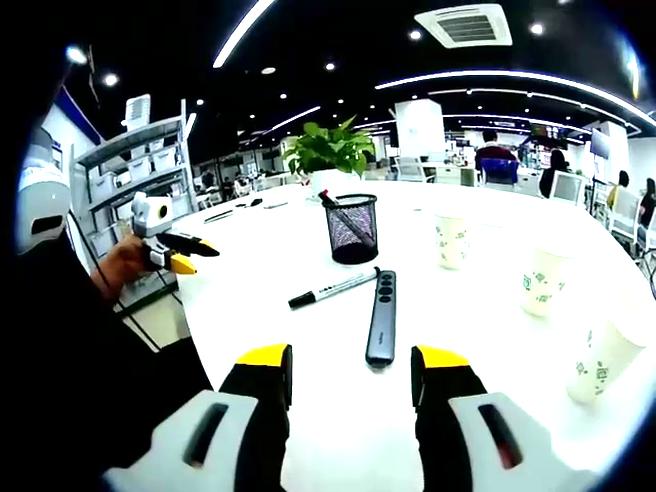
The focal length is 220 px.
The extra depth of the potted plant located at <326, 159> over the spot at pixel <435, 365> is 0.66 metres.
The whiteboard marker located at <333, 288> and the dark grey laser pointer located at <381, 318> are 0.09 metres apart.
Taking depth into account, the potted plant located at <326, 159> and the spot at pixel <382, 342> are 0.71 metres apart.
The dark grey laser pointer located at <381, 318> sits 0.21 metres from the camera.
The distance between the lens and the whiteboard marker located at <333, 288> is 0.27 metres.
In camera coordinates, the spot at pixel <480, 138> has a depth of 4.79 metres.
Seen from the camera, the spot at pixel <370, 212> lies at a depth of 0.32 metres.
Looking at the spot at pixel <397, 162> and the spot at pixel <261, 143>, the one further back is the spot at pixel <261, 143>.
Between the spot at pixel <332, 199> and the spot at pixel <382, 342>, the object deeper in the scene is the spot at pixel <332, 199>.
